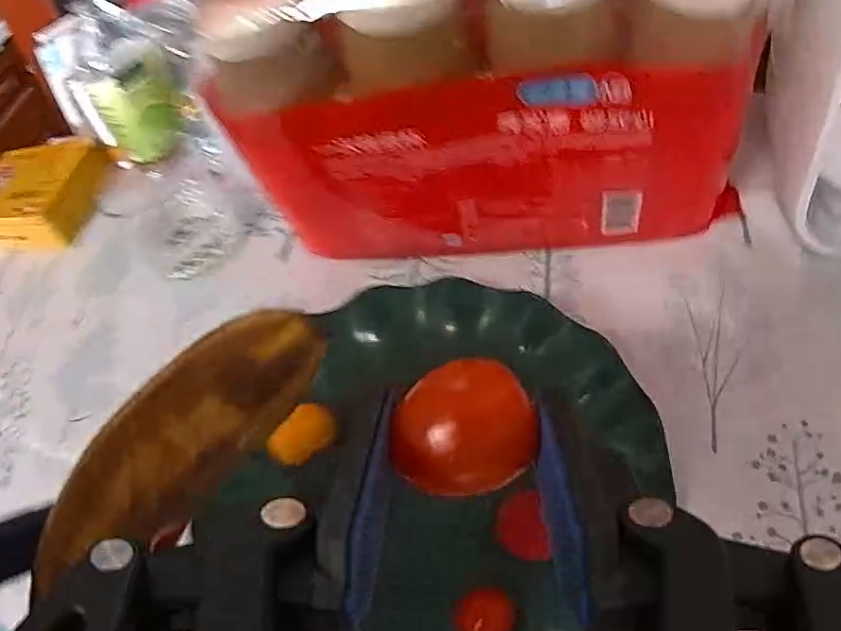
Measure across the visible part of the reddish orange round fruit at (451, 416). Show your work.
True size ≈ 2.7 cm
Opposite edges: (426, 375), (496, 489)
Apparent size = √((496 - 426)² + (489 - 375)²) = 134 px
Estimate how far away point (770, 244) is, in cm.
33.3
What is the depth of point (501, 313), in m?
0.31
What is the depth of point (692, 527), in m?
0.07
